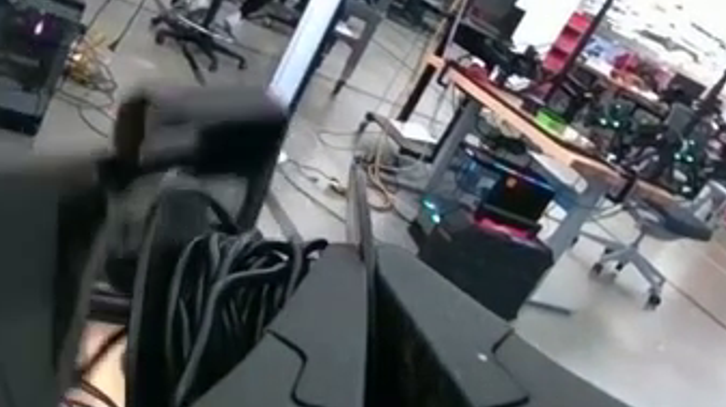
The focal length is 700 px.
Question: Is the spot at column 513, row 166 less than 20 feet from the camera? Return a boolean.
Answer: True

Question: How much more remote from the camera is the spot at column 475, row 72 than the spot at column 468, row 231? Roughly is fine.
Answer: Approx. 3 feet

Question: Seen from the camera, which is farther off, the spot at column 143, row 59 or the spot at column 485, row 255?
Answer: The spot at column 143, row 59

Question: How far into the scene is the spot at column 662, row 250, counting from the camera? Roughly is fine.
Answer: Approx. 17 feet

Question: Give the depth of the spot at column 621, row 35 relative to the camera. Roughly is fine.
Answer: Approx. 12 feet

